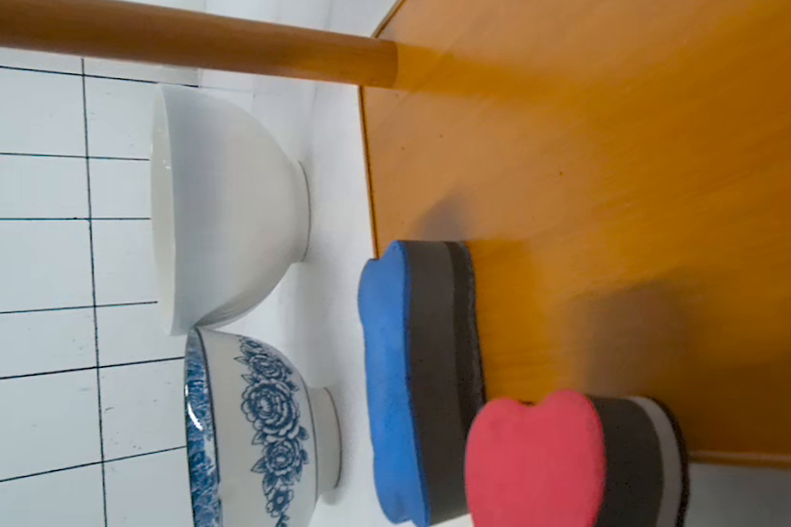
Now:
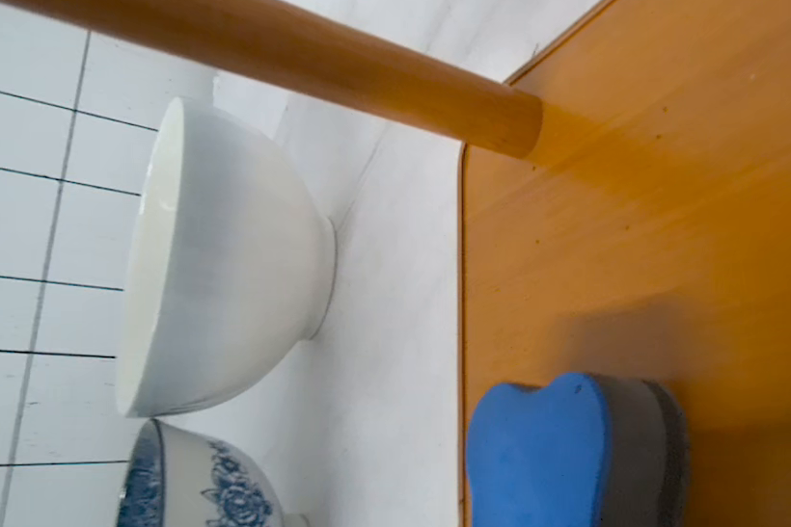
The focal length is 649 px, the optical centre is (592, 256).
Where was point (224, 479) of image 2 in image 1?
[251, 352]
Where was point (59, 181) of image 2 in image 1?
[89, 220]
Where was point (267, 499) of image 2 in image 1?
[289, 367]
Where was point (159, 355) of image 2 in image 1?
[183, 277]
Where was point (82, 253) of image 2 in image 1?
[122, 277]
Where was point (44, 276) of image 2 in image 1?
[95, 302]
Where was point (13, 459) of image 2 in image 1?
[104, 456]
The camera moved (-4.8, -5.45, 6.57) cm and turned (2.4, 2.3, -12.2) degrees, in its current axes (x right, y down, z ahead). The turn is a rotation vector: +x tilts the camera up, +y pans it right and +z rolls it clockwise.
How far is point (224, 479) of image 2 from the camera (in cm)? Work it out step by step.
Same point in image 1: (251, 352)
Lens distortion: small, but non-square pixels can throw off triangulation
Depth ~ 22.7 cm
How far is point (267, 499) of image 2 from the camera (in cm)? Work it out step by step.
Same point in image 1: (289, 367)
Lens distortion: small, but non-square pixels can throw off triangulation
Depth ~ 23.9 cm
